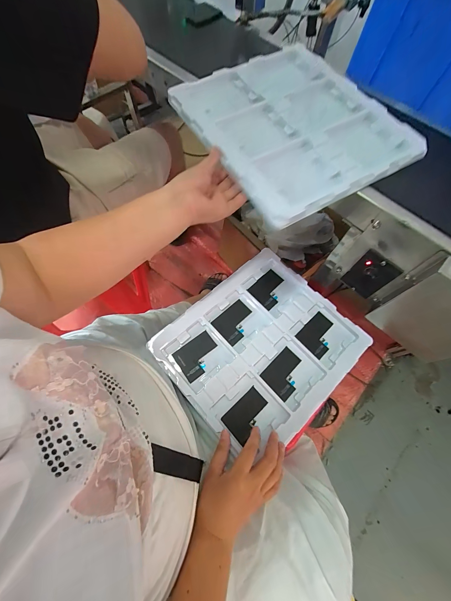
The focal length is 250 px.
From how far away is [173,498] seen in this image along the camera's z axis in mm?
272

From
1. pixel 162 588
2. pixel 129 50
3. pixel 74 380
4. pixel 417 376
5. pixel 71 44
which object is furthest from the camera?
pixel 417 376

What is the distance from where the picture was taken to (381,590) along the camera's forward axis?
2.422 ft

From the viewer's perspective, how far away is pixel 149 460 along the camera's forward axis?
0.24m

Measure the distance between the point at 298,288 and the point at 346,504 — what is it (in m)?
0.83

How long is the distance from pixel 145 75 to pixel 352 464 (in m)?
1.26

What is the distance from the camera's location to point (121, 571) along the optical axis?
6.01 inches

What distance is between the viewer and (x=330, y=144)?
355 millimetres

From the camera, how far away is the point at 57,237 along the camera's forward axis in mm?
270

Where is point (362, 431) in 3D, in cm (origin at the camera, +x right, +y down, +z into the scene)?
(51.2, 48.9, 92.1)

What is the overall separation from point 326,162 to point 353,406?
0.92 metres

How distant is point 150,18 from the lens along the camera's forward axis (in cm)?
72.3

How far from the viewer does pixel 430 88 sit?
1.634ft

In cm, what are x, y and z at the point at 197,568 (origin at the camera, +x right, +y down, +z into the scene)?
(-3.2, 30.1, 27.8)

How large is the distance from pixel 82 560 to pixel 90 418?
0.265 ft

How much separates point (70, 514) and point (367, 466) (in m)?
1.05

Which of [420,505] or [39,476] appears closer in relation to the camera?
[39,476]

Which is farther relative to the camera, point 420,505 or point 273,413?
point 420,505

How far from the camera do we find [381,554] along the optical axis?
30.59 inches

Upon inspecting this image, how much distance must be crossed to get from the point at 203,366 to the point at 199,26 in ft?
2.23

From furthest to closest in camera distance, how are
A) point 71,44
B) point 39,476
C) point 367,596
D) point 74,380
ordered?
1. point 367,596
2. point 71,44
3. point 74,380
4. point 39,476

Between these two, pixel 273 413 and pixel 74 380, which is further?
pixel 273 413

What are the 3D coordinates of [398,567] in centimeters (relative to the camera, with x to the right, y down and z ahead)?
(53.2, 82.2, 75.9)
